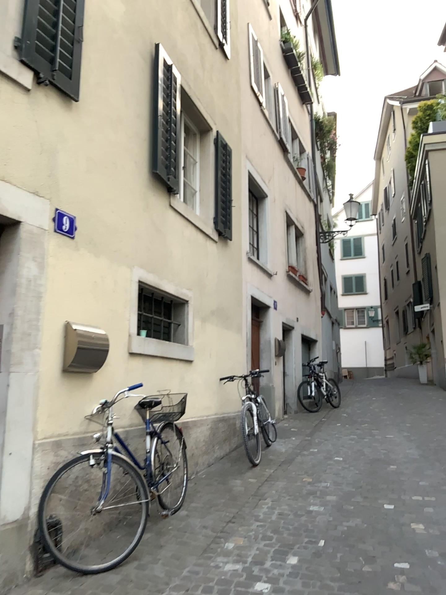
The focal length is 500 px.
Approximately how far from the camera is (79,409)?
3.42 m

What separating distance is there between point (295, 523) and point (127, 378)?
169 cm

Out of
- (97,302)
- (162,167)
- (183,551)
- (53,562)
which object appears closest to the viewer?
(53,562)

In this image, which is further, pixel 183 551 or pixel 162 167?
pixel 162 167

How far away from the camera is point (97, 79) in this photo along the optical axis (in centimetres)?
388

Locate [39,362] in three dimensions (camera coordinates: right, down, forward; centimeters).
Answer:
(-113, 41, 304)

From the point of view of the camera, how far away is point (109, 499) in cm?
365

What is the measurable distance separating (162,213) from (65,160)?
1.54 meters

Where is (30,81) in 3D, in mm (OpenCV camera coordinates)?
(-1221, -1351, 3139)

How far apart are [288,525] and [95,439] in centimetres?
154

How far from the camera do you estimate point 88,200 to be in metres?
3.65

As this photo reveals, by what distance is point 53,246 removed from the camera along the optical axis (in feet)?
10.7

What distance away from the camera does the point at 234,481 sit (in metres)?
4.78

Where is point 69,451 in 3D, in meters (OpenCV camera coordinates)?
(-1.02, 1.02, 3.28)

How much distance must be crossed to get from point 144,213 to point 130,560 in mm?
2765

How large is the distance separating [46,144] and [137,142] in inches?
50.7

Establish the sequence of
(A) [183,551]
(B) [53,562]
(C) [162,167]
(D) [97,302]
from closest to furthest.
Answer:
(B) [53,562] → (A) [183,551] → (D) [97,302] → (C) [162,167]

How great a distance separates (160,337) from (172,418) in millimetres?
807

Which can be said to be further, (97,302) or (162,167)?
(162,167)

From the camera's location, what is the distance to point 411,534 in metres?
3.52

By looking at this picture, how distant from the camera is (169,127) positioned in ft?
16.1

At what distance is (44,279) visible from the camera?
3139 mm
